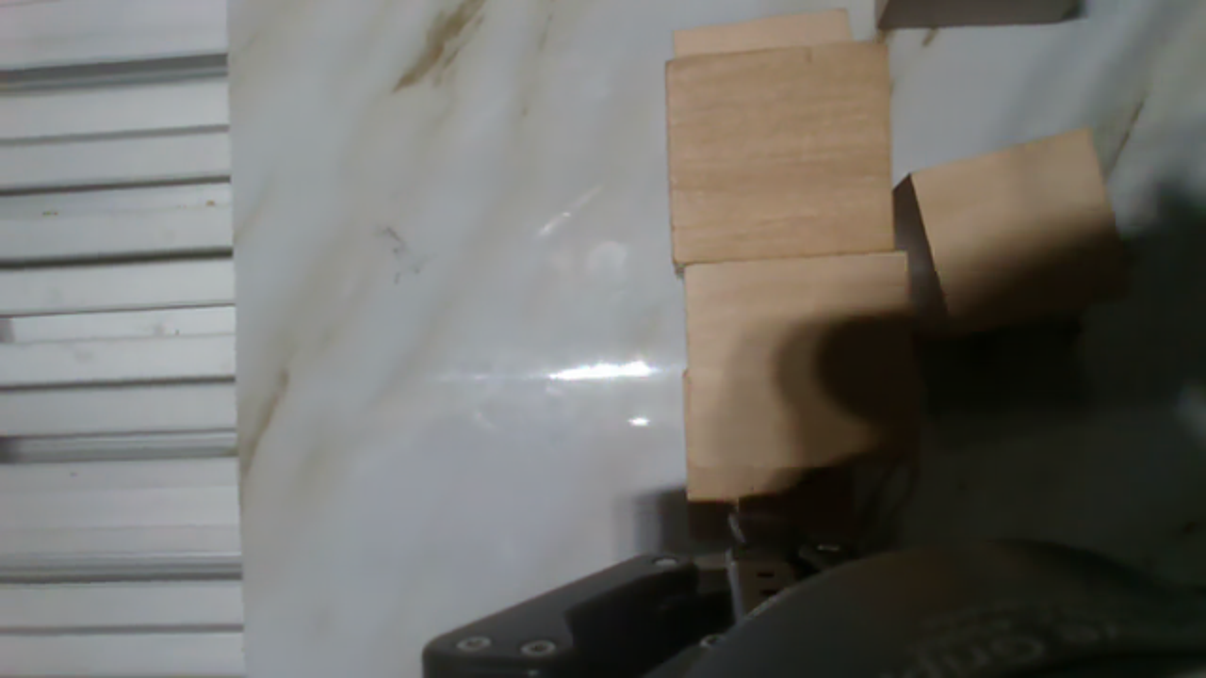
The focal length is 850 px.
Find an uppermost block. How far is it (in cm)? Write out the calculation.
Location: (781, 125)
Endpoints: (669, 160), (889, 145)
Span in pixels = √((889 - 669)² + (160 - 145)²) = 221 px
Physical span ≈ 4.9 cm
Distance from the camera = focal length × physical span / span in pixels = 850 × 4.9 / 221 = 18.8 cm
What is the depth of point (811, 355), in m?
0.19
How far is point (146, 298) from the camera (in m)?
0.31
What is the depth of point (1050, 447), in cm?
28.1
